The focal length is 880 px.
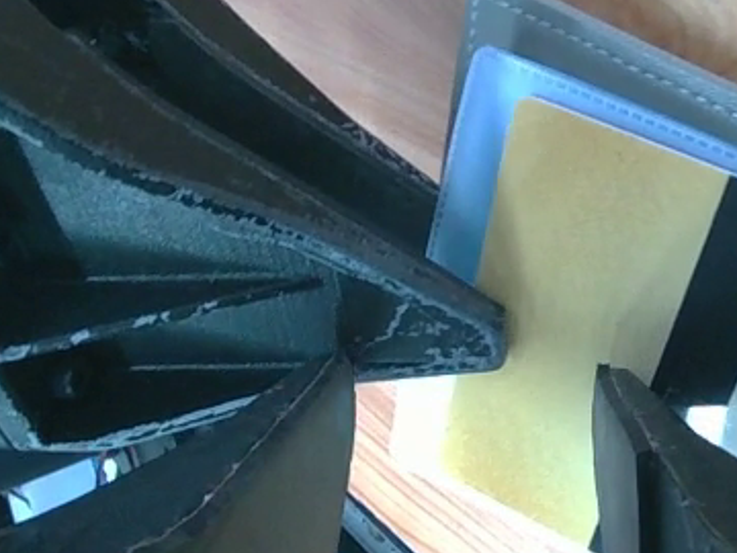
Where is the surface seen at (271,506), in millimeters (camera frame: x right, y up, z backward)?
(-10, -25, -100)

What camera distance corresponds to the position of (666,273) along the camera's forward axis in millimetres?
131

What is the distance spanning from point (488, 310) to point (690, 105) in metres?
0.046

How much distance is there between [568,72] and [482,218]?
0.090ft

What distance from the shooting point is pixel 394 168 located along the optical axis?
152mm

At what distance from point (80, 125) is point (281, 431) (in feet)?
0.154

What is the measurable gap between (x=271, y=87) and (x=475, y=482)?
0.084 m

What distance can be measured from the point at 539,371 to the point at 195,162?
0.221 feet

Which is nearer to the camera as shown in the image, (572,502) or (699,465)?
(699,465)

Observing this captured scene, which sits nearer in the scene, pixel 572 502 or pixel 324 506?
pixel 324 506

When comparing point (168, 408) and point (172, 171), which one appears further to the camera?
point (168, 408)

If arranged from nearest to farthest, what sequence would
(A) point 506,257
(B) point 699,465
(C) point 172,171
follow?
(B) point 699,465, (C) point 172,171, (A) point 506,257

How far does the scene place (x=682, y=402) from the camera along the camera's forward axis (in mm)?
138

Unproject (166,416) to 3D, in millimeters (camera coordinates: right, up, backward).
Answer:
(-34, -24, -158)

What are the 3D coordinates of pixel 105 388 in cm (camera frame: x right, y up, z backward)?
(-4.5, -2.0, -16.2)

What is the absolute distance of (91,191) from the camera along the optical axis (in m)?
0.136

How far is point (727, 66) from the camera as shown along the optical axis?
0.430 feet

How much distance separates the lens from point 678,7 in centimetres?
13.5

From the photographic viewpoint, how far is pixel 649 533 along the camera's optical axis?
3.20 inches

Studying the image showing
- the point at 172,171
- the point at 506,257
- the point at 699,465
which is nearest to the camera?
the point at 699,465

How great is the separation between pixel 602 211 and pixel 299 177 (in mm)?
52

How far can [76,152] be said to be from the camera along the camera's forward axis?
118mm

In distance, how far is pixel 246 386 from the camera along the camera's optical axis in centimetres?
15.8
